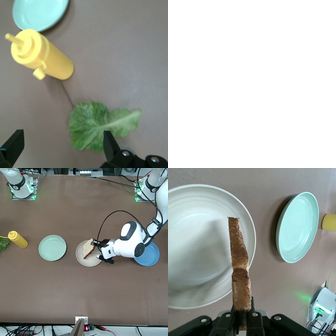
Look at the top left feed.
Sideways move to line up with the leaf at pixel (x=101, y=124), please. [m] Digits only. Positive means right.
0.075

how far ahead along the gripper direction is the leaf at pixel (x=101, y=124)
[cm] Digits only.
14.0

